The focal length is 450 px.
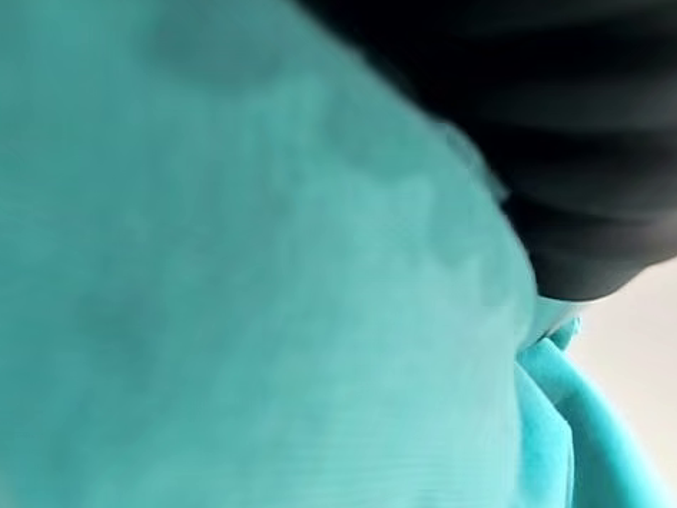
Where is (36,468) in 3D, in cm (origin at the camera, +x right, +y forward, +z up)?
(-3.6, 5.2, -2.5)

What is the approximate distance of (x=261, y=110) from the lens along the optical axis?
0.077 meters

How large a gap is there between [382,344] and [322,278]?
0.055 feet

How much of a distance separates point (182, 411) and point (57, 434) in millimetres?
14

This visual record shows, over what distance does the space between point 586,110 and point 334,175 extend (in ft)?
0.166

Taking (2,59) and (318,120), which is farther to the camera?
(318,120)

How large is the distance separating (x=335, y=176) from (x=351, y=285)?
2.0 centimetres

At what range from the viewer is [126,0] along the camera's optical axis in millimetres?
67

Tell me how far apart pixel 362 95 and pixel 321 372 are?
0.052 meters

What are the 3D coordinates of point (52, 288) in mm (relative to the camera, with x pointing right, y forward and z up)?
(-36, 59, -5)

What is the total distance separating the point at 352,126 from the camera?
8.6cm

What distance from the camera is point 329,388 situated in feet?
0.240

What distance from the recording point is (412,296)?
0.086m

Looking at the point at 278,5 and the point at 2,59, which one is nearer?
the point at 2,59

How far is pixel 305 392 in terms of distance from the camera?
0.071 m

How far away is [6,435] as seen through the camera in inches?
2.05

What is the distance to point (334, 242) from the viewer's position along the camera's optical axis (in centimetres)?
7.9

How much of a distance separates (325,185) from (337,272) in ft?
0.051

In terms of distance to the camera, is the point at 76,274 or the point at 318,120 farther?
the point at 318,120

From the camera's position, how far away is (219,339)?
2.58 inches

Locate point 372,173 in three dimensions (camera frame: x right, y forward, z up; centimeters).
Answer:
(0.7, 8.6, 1.5)
